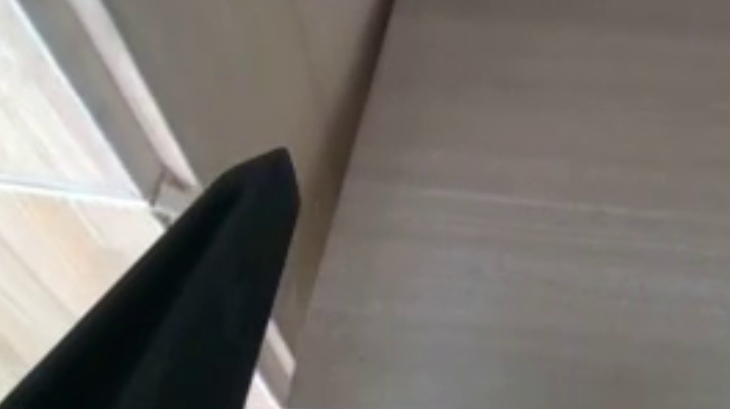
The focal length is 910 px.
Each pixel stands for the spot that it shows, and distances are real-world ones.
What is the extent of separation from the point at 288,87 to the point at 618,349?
0.660 feet

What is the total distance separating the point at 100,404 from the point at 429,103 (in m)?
0.437

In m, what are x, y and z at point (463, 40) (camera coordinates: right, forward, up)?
(0.058, 0.546, 0.097)

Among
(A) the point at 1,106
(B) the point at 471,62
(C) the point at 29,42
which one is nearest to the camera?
(C) the point at 29,42

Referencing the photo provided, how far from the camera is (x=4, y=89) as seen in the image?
0.335 m

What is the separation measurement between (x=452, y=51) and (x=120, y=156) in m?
0.243

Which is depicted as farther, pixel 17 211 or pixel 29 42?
pixel 17 211

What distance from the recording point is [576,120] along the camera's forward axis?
0.500m

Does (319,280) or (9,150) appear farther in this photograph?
(319,280)

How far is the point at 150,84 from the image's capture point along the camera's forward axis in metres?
0.347

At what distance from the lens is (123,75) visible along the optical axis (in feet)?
1.114

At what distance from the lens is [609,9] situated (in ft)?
1.786

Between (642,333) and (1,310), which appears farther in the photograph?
(1,310)

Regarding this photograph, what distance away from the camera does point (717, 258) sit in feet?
1.434

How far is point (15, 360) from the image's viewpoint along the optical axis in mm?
573

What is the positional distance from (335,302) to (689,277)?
17.3cm

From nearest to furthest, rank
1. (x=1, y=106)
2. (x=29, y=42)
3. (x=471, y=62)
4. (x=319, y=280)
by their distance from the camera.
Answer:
1. (x=29, y=42)
2. (x=1, y=106)
3. (x=319, y=280)
4. (x=471, y=62)

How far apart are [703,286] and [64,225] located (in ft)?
0.938

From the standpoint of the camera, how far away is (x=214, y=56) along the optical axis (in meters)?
0.389

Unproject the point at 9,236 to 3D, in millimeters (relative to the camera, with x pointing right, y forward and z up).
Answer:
(-147, 432, -14)

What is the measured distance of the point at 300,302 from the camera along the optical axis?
497 mm

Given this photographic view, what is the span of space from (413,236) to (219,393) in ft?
1.197

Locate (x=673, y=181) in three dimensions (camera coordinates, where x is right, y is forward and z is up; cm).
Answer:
(16.1, 46.8, 1.2)
